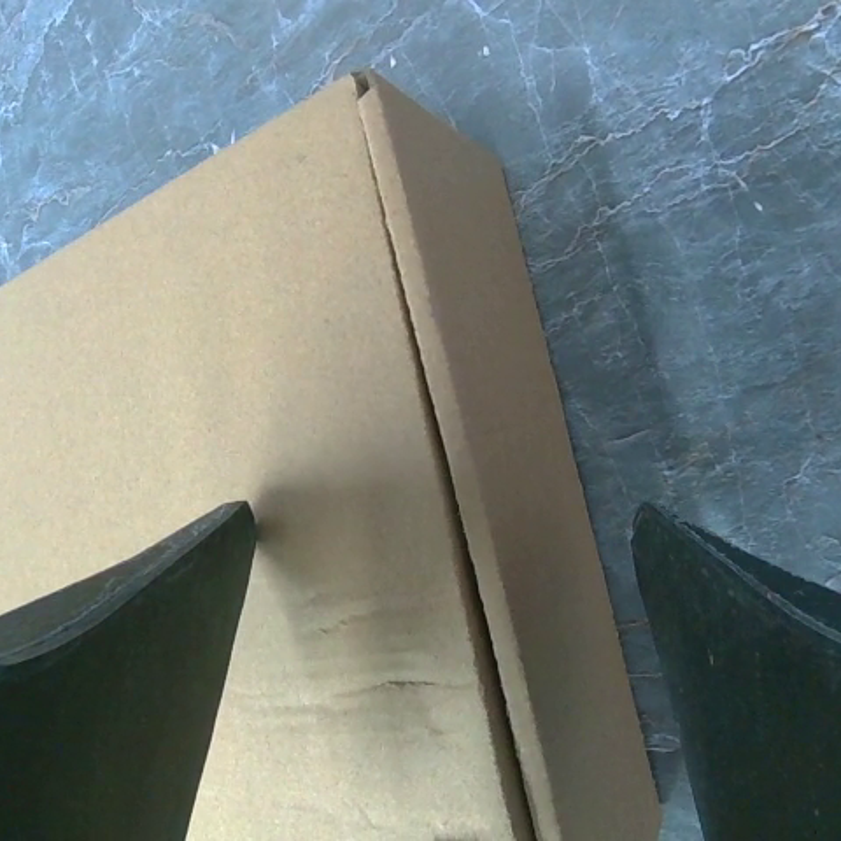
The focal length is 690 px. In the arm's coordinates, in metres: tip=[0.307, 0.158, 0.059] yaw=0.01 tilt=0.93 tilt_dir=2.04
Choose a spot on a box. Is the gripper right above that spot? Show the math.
Box: at (298, 333)
Going straight down, the gripper lands at: (443, 517)
Gap right in the picture ≈ -0.024 m
Gap up in the picture ≈ 0.040 m
Picture right, in the arm's axes = (cos(yaw), sin(yaw)) = (cos(0.01), sin(0.01)) = (1.000, 0.010)
Picture up, in the arm's axes = (-sin(yaw), cos(yaw)) = (-0.010, 1.000)
Move = gap right * picture right + gap up * picture up = -0.024 * (1.000, 0.010) + 0.040 * (-0.010, 1.000) = (-0.024, 0.040) m
New position = tip + move = (0.307, 0.158) + (-0.024, 0.040) = (0.283, 0.198) m
Distance to move = sqrt((-0.024)^2 + 0.040^2) = 0.047 m
Lined up (within 0.02 m)? 0.047 >= 0.02, so no
